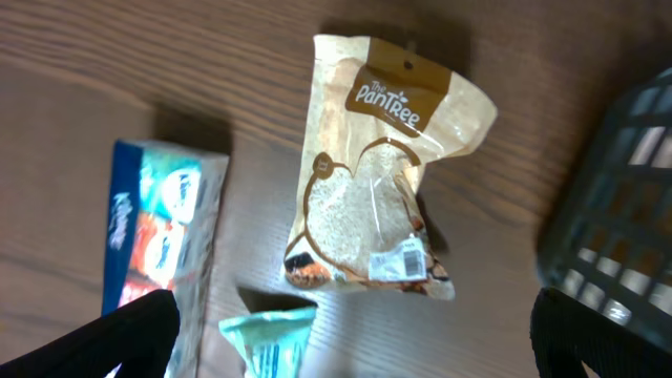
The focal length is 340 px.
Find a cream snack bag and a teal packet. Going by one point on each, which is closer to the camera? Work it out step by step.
Cream snack bag: pixel (400, 114), depth ≈ 25.0 cm
Teal packet: pixel (267, 335), depth ≈ 30.5 cm
Depths: 25.0 < 30.5
Closer to the camera: cream snack bag
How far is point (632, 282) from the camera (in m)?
0.210
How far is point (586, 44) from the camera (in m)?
0.278
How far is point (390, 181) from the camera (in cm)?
28.4
